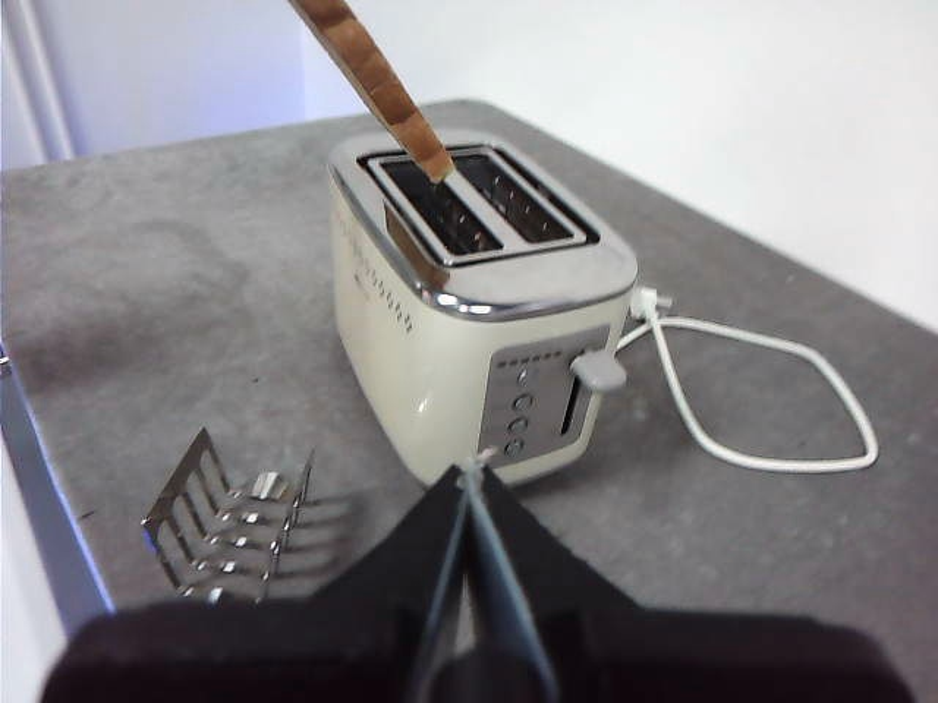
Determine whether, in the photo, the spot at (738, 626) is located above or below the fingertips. The spot at (738, 626) appears below the fingertips in the photo.
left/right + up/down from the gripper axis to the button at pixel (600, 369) Move the gripper 7.2 cm right and 8.2 cm down.
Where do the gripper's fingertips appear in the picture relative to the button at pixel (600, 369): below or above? In the picture, the gripper's fingertips are below the button at pixel (600, 369).
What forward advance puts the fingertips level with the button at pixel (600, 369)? 24.8 cm or so.
